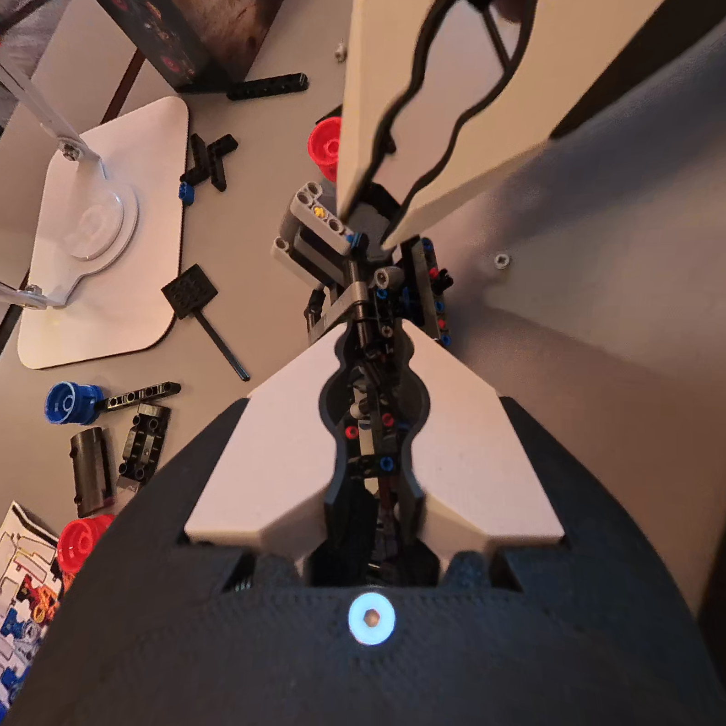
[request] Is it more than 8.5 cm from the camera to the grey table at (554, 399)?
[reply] Yes.
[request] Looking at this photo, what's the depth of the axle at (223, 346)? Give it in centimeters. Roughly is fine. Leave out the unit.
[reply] 25
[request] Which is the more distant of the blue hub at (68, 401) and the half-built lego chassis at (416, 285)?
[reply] blue hub
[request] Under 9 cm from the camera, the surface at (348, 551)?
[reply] No.
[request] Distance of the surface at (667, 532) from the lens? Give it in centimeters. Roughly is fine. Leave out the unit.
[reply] 15
